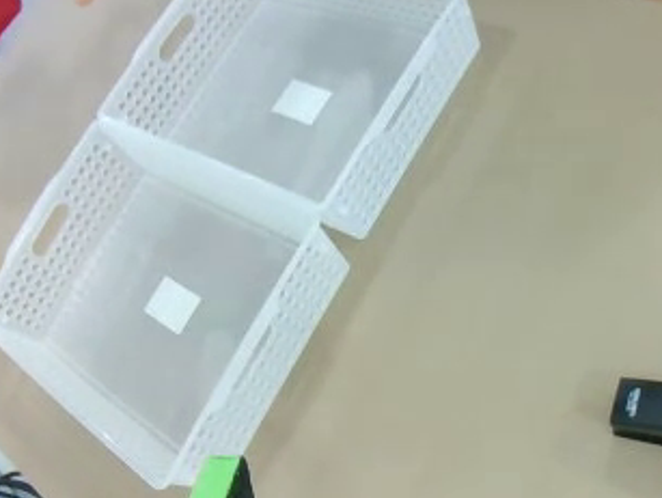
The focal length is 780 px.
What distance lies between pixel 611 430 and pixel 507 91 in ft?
0.901

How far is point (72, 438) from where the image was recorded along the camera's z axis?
65.1 cm

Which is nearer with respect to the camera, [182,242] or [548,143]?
[548,143]

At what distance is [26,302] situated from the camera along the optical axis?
0.689 m

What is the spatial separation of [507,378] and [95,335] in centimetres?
37.7

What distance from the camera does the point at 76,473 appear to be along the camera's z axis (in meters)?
0.633

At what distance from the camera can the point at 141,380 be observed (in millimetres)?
637

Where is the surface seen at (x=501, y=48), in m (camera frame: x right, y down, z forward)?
(0.135, -0.162, 0.607)

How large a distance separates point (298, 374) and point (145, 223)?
0.760 ft

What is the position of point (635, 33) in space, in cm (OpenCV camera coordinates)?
(23.0, -16.8, 55.5)

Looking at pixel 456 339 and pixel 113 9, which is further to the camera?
pixel 113 9

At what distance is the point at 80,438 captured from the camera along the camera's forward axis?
2.116 feet

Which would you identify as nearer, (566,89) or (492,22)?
(566,89)

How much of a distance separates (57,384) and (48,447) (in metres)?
0.100

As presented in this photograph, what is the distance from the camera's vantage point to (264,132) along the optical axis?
2.260 ft

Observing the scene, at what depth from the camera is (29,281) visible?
2.249 ft

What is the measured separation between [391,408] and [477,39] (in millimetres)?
300

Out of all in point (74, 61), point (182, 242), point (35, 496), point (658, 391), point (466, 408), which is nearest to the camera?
point (658, 391)

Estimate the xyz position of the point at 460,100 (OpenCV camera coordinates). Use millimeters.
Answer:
(101, -118, 606)

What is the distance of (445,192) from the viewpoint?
0.576 meters

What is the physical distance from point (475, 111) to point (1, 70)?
2.286ft

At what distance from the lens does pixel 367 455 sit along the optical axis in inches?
20.37

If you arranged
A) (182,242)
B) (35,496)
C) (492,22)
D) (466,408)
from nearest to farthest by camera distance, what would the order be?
(466,408), (492,22), (182,242), (35,496)
